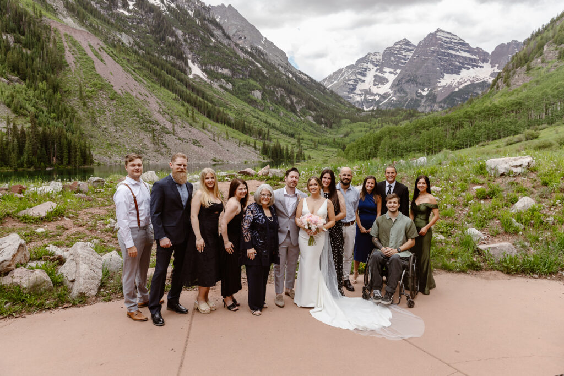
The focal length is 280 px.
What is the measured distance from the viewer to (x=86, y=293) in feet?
16.6

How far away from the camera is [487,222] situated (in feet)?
27.9

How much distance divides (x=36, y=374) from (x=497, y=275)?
334 inches

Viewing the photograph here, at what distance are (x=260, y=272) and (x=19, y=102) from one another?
87.4m

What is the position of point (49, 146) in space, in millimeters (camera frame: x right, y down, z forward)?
(-48786, -8660, 57719)

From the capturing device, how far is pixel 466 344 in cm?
390

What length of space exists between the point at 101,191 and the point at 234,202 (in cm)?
1352

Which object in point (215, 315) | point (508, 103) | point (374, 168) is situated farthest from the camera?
point (508, 103)

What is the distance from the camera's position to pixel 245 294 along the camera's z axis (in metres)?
5.59

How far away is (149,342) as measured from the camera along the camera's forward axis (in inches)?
152

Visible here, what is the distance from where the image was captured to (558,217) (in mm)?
7816

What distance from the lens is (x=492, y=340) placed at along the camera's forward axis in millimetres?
3990

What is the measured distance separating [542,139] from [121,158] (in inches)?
3148

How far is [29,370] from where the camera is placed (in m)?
3.23

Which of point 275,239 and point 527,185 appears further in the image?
point 527,185

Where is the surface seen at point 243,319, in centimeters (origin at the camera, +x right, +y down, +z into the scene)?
(-64, 218, 455)

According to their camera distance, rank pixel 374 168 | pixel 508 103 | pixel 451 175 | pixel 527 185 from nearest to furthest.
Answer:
1. pixel 527 185
2. pixel 451 175
3. pixel 374 168
4. pixel 508 103

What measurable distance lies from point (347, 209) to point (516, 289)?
380cm

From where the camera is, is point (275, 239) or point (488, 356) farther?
point (275, 239)

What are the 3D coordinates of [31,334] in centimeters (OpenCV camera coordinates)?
(-360, 212, 396)

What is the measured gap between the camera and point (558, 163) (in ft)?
32.8

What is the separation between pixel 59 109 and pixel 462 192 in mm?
93097

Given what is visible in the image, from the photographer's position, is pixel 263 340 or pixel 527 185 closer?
pixel 263 340
